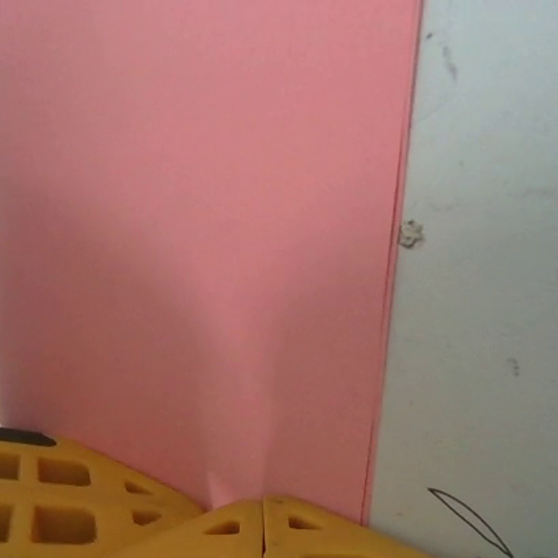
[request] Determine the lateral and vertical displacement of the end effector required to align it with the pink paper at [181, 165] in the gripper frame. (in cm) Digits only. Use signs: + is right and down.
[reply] (-1.4, -5.7)
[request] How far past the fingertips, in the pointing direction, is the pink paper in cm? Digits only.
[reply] 2.1
